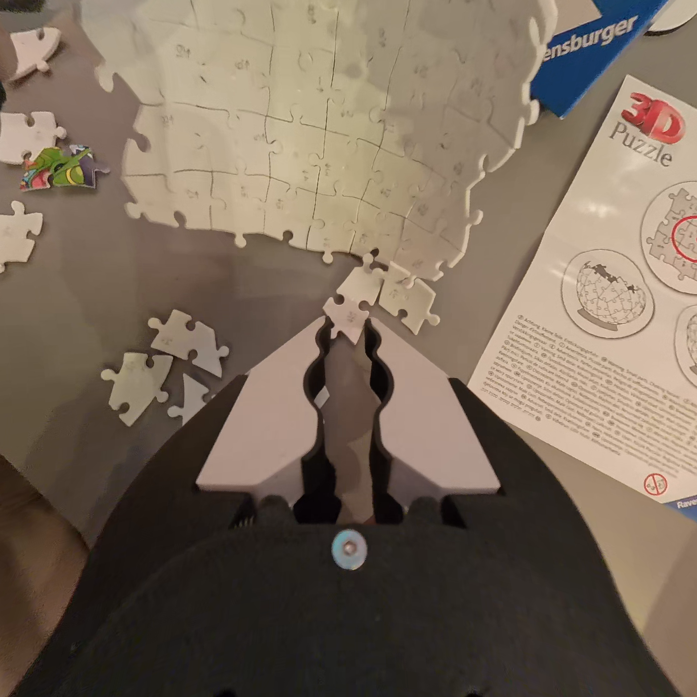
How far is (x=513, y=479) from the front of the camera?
6.5cm

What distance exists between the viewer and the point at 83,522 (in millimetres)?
150

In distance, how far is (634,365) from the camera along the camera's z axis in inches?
6.24

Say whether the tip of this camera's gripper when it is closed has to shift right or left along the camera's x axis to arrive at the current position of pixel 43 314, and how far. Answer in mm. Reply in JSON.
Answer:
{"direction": "left", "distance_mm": 164}

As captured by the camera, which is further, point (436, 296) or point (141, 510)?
point (436, 296)

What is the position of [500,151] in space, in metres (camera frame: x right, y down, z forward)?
(0.051, -0.066, 0.098)

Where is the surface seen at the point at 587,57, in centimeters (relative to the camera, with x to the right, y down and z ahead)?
(10.9, -13.3, 13.3)

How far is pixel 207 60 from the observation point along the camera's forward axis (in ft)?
0.35

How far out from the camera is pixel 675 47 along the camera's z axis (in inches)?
6.72

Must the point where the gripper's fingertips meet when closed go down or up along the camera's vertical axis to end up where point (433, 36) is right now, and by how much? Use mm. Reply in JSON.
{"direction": "up", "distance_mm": 87}

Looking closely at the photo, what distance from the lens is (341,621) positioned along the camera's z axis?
0.137 feet

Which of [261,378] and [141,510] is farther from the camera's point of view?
[261,378]

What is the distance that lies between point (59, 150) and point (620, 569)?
0.37 m

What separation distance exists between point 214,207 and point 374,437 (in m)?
0.13

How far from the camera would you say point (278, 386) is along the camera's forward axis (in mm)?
90

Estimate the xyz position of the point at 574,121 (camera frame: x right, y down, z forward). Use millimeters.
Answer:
(129, -130, 168)

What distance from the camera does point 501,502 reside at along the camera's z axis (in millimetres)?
61

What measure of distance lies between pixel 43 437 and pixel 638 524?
315mm

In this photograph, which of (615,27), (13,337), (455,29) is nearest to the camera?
(455,29)

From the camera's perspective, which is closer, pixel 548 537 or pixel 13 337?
pixel 548 537

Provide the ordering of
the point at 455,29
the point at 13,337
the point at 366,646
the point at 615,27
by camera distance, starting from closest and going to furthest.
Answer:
the point at 366,646 → the point at 455,29 → the point at 615,27 → the point at 13,337

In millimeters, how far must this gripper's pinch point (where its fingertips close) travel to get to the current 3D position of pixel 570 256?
129

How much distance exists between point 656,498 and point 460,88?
217mm

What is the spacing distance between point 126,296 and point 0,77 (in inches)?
4.25

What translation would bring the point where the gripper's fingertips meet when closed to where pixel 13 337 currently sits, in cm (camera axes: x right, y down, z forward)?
(-17.9, 0.9, 0.3)

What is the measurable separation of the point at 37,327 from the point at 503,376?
0.25m

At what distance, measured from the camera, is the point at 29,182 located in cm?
15.8
